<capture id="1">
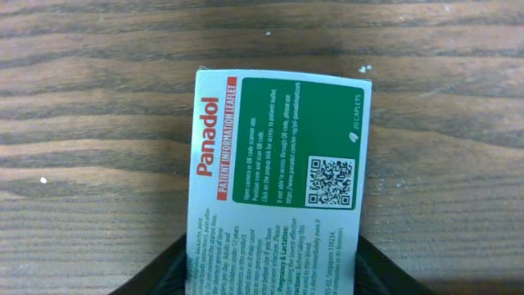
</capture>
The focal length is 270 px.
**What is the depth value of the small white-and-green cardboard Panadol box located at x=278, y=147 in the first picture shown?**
7 centimetres.

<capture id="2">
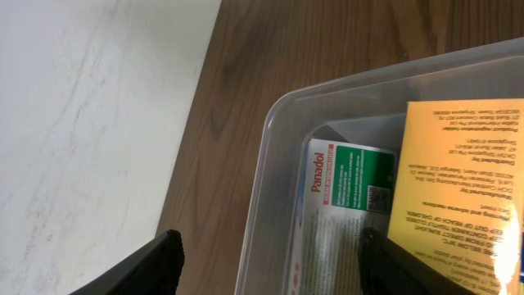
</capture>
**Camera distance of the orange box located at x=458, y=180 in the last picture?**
9 centimetres.

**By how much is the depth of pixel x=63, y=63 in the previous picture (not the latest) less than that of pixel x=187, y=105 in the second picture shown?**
33 centimetres.

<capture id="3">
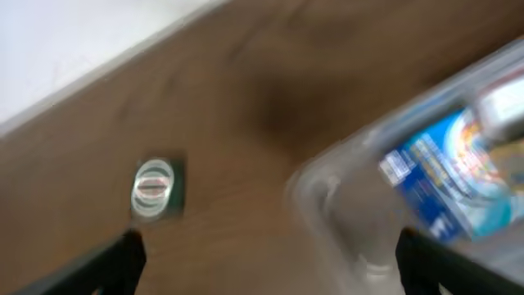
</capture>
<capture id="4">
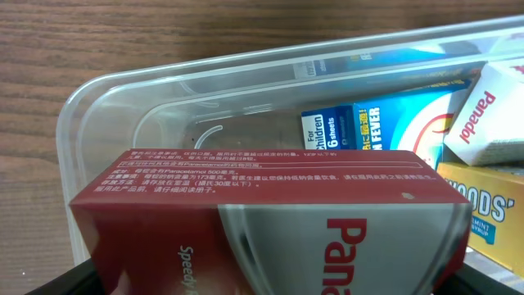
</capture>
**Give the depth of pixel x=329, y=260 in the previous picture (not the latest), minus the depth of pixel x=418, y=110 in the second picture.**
17 centimetres.

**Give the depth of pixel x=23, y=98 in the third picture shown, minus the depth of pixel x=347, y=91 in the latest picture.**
23 centimetres.

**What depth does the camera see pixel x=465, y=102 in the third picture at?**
23 centimetres.

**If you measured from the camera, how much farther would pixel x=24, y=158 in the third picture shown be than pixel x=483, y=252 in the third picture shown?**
20 centimetres.

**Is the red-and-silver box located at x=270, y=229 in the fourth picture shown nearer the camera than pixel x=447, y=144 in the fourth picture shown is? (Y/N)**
Y.

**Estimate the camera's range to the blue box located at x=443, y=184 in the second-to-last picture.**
24 centimetres.

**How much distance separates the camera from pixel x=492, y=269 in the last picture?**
19 centimetres.

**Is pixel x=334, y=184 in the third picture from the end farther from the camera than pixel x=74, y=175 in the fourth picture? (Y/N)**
N.

